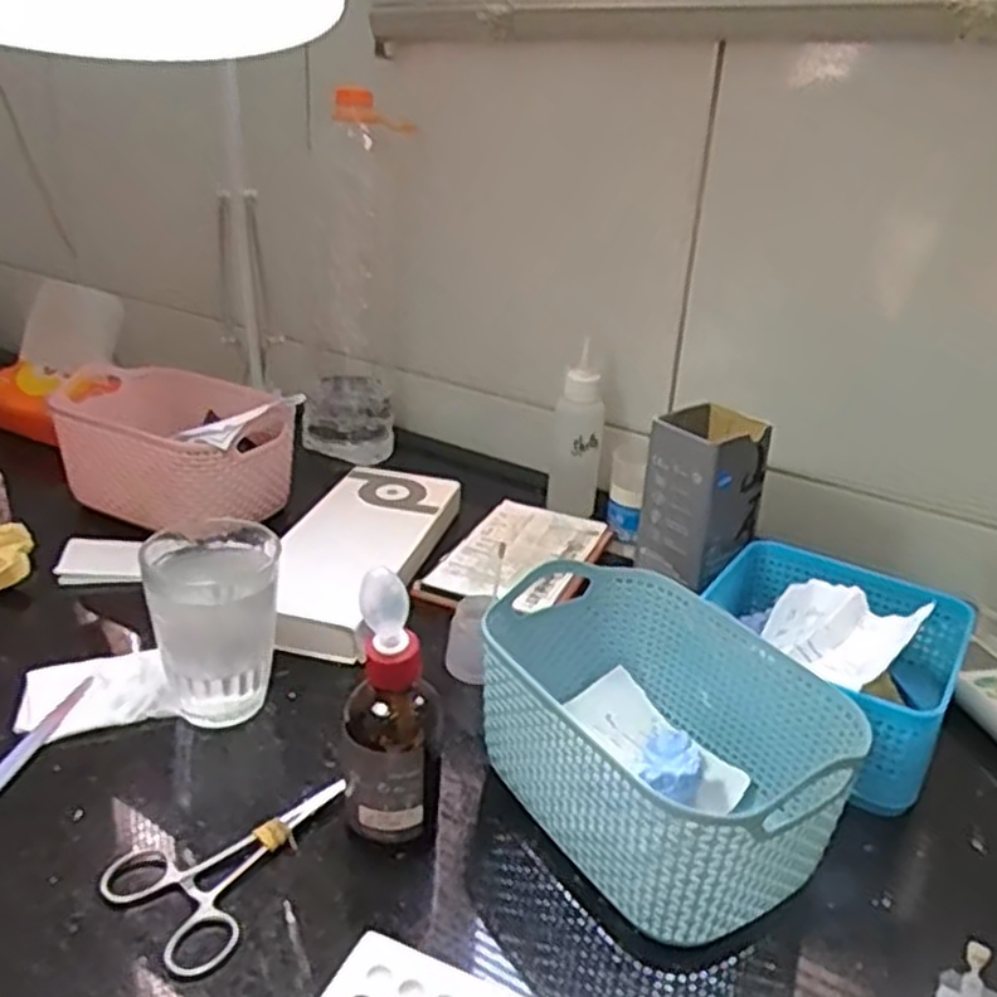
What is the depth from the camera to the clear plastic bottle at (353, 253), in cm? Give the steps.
Opposite edges: (371, 92), (346, 463)
Real size parallel to the image plane: about 32.4 cm
Apparent size = sqrt((371 - 346)^2 + (463 - 92)^2) = 372 px
Focal length: about 900 px
Depth = focal length * real size / apparent size = 900 * 32.4 / 372 = 78.4 cm
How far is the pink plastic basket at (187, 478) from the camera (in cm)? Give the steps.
Opposite edges: (55, 435), (295, 435)
Real size parallel to the image plane: about 18.0 cm
Apparent size = 295 - 55 = 240 px
Depth = focal length * real size / apparent size = 900 * 18.0 / 240 = 67.5 cm
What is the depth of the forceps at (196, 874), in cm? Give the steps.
Opposite edges: (100, 878), (345, 793)
Real size parallel to the image plane: about 11.2 cm
Apparent size = sqrt((345 - 100)^2 + (878 - 793)^2) = 259 px
Depth = focal length * real size / apparent size = 900 * 11.2 / 259 = 38.9 cm
